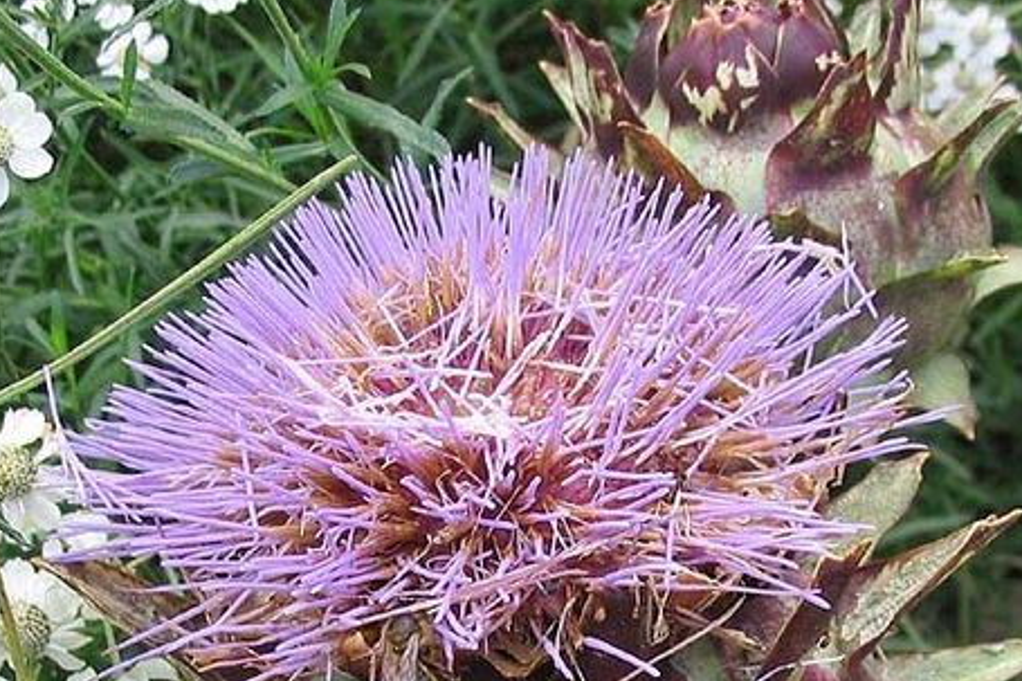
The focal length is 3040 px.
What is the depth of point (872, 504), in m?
0.417
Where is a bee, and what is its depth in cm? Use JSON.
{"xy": [405, 675], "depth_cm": 35.7}
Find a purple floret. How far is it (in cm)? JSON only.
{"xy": [490, 423], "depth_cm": 36.4}
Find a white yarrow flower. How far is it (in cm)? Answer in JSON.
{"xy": [23, 473], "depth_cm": 40.5}
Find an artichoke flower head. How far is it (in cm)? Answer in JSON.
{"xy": [531, 668], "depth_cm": 36.0}
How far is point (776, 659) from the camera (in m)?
0.368
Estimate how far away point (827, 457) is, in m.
0.376
